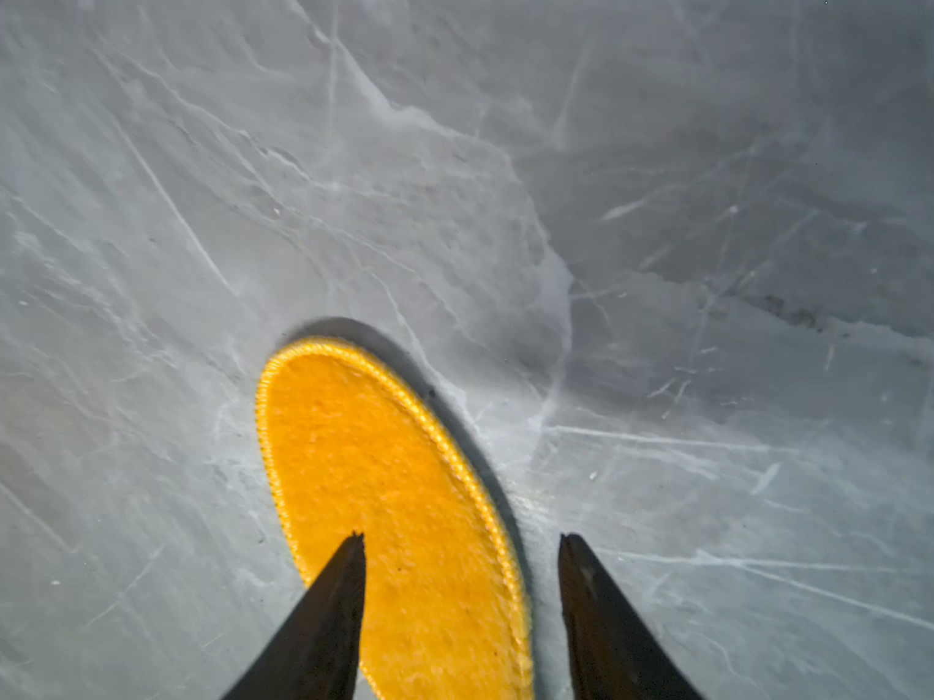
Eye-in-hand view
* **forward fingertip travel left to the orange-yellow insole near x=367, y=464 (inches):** 1.7
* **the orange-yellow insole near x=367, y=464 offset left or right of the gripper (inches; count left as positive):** 1.3
